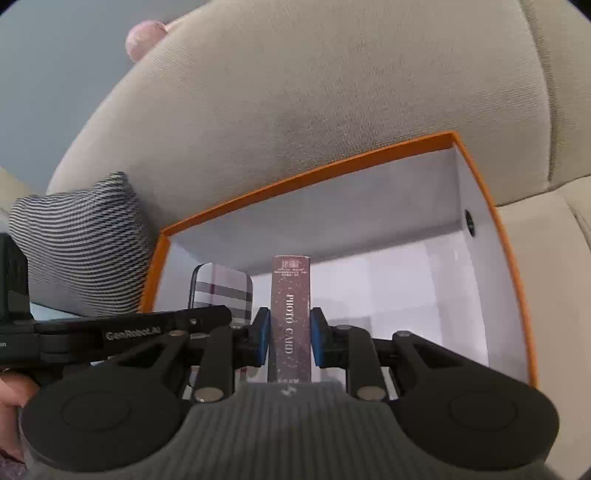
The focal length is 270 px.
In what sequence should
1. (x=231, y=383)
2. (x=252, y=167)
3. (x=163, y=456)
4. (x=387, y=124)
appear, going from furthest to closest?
(x=252, y=167), (x=387, y=124), (x=231, y=383), (x=163, y=456)

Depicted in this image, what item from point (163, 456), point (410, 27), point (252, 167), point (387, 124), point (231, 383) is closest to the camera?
point (163, 456)

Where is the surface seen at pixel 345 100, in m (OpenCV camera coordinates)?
(0.041, -0.113, 0.184)

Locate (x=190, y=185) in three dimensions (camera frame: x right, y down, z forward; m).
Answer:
(-0.103, -0.067, 0.266)

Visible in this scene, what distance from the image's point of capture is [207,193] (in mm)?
270

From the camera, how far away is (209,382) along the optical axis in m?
0.061

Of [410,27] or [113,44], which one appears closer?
[410,27]

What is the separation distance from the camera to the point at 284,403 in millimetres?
53

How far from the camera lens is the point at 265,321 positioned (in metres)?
0.110

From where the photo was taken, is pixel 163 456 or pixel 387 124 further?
pixel 387 124

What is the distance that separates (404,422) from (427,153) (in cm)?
15.4

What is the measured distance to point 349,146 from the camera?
0.210 m

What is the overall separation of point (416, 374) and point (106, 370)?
0.082 metres

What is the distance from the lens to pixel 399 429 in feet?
0.142

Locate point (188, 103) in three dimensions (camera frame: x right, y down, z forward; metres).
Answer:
(-0.089, -0.128, 0.205)

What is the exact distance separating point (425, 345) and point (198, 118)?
0.774 ft

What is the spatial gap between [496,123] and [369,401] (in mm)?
233

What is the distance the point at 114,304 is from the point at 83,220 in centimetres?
11.5

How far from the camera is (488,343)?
0.524 feet

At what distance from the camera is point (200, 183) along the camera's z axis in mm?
263

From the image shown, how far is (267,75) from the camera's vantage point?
0.592 ft

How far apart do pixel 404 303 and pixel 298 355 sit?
0.432ft
